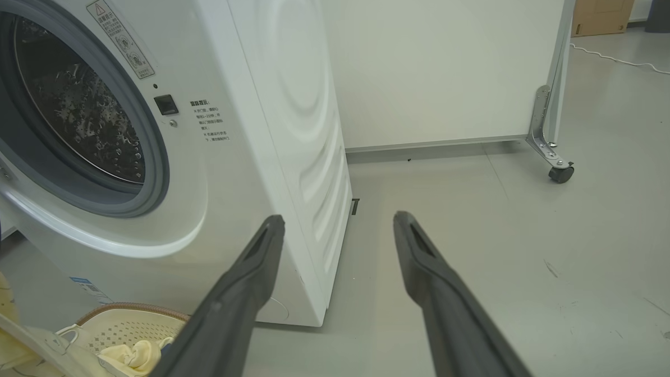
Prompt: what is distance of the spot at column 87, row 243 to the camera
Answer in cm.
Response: I'd estimate 48.0 cm.

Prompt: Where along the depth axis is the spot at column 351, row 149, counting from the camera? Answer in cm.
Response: 92.0 cm or so.

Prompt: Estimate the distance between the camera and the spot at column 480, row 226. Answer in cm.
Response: Close to 66.2 cm.

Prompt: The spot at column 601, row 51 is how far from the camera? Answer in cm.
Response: It's 133.9 cm away.

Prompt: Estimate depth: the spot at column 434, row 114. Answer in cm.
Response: Its depth is about 79.9 cm.

